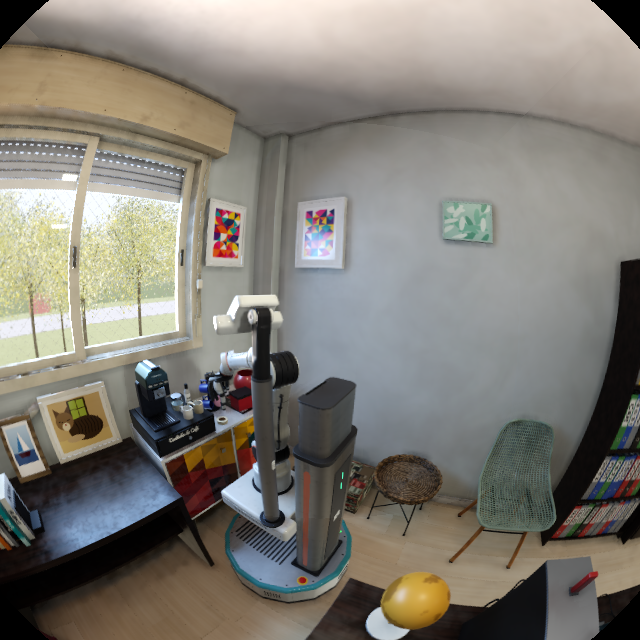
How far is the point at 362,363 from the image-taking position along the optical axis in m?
1.546

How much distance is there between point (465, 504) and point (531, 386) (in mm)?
964

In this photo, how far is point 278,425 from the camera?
73.4 cm

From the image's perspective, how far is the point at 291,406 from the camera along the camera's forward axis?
1.888m

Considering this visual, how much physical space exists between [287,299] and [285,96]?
1378 millimetres

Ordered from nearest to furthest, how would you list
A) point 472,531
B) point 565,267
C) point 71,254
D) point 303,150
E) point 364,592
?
point 364,592, point 71,254, point 565,267, point 472,531, point 303,150

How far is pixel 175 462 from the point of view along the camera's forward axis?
2.839 feet

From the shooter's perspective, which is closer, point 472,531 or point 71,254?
point 71,254

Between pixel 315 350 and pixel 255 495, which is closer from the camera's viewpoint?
pixel 255 495

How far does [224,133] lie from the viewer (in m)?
1.185

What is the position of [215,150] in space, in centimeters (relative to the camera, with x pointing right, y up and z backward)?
(-62.7, 101.7, -118.9)

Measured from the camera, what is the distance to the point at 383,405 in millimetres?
1505

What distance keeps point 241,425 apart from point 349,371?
2.462 feet

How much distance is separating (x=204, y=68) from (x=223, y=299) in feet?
4.740

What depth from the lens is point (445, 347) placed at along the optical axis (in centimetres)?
127.8

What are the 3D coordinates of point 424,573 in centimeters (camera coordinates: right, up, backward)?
(16.9, -41.0, -23.4)

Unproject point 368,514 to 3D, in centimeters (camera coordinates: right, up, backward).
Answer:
(32.1, -128.8, -130.8)

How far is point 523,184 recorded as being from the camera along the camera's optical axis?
2.999ft

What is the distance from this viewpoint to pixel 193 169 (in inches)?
48.83

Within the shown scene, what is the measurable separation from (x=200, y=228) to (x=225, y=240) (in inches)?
8.46

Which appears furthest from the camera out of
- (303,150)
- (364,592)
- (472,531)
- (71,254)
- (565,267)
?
(303,150)

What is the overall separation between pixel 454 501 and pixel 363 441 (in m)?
0.841

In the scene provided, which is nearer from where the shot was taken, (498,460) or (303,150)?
(498,460)
